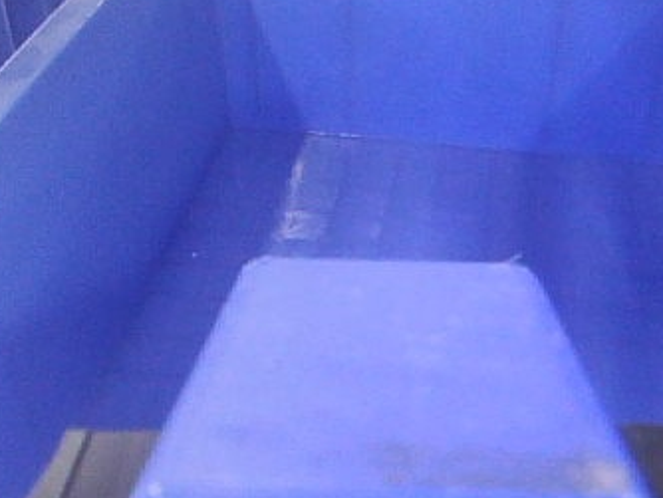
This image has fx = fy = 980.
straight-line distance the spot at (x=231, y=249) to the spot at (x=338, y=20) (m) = 0.168
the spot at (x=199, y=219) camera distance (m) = 0.617
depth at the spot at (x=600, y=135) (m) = 0.653
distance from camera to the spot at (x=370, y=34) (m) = 0.639
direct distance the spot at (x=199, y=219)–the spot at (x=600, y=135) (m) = 0.271
